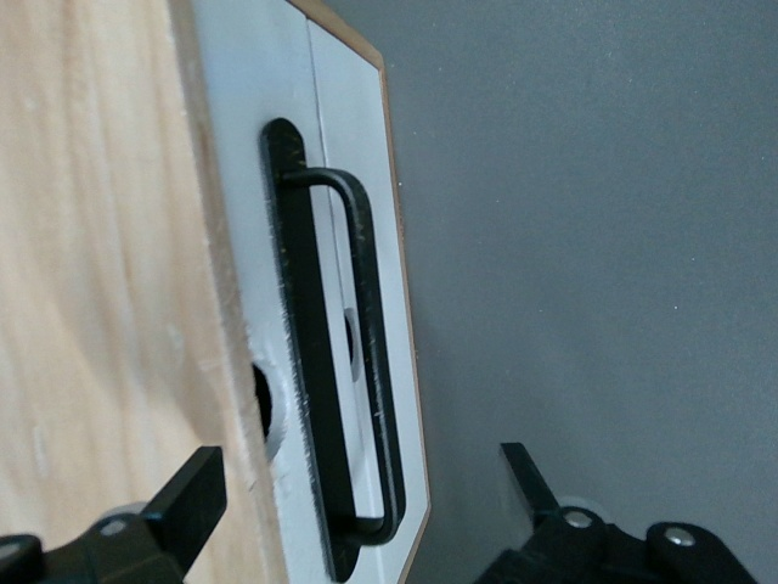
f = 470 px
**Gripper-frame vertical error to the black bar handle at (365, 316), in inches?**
2.0 in up

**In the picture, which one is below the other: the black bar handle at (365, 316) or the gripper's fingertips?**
the gripper's fingertips

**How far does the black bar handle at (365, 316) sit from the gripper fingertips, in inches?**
2.3 in

